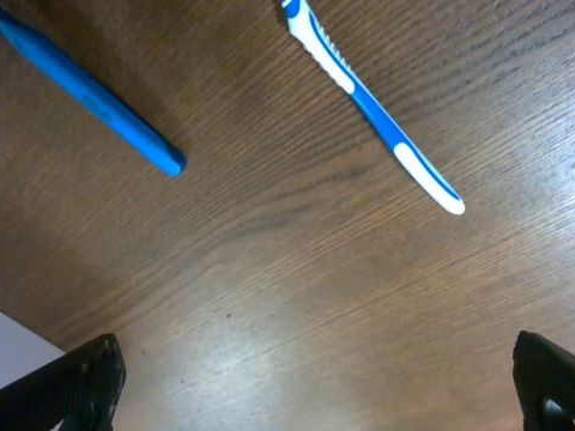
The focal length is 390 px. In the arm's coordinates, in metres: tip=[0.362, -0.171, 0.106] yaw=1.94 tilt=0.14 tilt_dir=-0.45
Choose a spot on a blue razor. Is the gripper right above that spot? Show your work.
Blue razor: pixel (34, 46)
Where the gripper would land: (333, 169)
Offset right in the picture: about -0.127 m
Offset up in the picture: about 0.059 m
Picture right, in the arm's axes = (cos(yaw), sin(yaw)) = (cos(1.94), sin(1.94)) = (-0.361, 0.933)
Picture up, in the arm's axes = (-sin(yaw), cos(yaw)) = (-0.933, -0.361)
Move = offset right * picture right + offset up * picture up = -0.127 * (-0.361, 0.933) + 0.059 * (-0.933, -0.361) = (-0.009, -0.140) m
Goal = tip + move = (0.362, -0.171) + (-0.009, -0.140) = (0.353, -0.311) m
Distance to move = sqrt((-0.009)^2 + (-0.140)^2) = 0.140 m
Lined up (within 0.02 m)? 0.140 >= 0.02, so no
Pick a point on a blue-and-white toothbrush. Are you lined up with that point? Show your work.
Blue-and-white toothbrush: pixel (306, 29)
Where the gripper would land: (333, 169)
Offset right in the picture: about -0.012 m
Offset up in the picture: about 0.065 m
Picture right, in the arm's axes = (cos(yaw), sin(yaw)) = (cos(1.94), sin(1.94)) = (-0.361, 0.933)
Picture up, in the arm's axes = (-sin(yaw), cos(yaw)) = (-0.933, -0.361)
Move = offset right * picture right + offset up * picture up = -0.012 * (-0.361, 0.933) + 0.065 * (-0.933, -0.361) = (-0.056, -0.035) m
Goal = tip + move = (0.362, -0.171) + (-0.056, -0.035) = (0.306, -0.206) m
Distance to move = sqrt((-0.056)^2 + (-0.035)^2) = 0.066 m
Lined up (within 0.02 m)? 0.066 >= 0.02, so no
